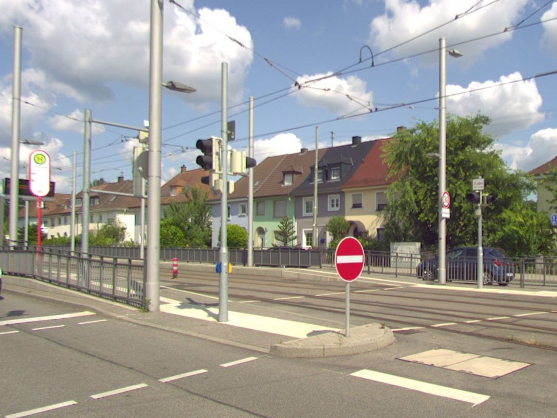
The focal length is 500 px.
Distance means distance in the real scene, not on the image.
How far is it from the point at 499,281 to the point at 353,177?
26524 mm

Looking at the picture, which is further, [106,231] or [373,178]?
[106,231]

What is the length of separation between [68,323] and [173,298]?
10.1ft

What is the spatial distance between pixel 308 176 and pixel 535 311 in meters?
38.7

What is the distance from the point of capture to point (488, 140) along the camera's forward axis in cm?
3221

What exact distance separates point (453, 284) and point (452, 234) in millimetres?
12960

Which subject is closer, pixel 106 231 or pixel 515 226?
pixel 515 226

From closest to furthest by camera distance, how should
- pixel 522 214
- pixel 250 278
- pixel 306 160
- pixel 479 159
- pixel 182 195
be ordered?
pixel 250 278 → pixel 522 214 → pixel 479 159 → pixel 306 160 → pixel 182 195

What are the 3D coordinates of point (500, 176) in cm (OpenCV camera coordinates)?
(1324, -194, 2834)

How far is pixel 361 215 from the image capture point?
40655 mm

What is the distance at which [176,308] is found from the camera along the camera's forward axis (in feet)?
34.7

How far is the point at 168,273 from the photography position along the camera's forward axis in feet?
84.8

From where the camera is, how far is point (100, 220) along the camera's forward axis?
251ft

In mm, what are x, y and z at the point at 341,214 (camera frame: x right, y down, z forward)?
(5411, 438, 42383)

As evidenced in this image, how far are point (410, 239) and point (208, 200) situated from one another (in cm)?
3397

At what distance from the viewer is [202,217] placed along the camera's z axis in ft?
183

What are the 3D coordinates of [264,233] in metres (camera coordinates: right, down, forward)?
(-1.30, 2.34, 49.57)

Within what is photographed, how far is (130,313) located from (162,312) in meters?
0.60

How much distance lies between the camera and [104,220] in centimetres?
7570

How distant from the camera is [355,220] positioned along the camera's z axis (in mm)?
41144

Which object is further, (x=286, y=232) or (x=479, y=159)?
(x=286, y=232)

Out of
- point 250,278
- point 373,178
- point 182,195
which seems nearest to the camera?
point 250,278

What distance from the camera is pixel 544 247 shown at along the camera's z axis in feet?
87.6
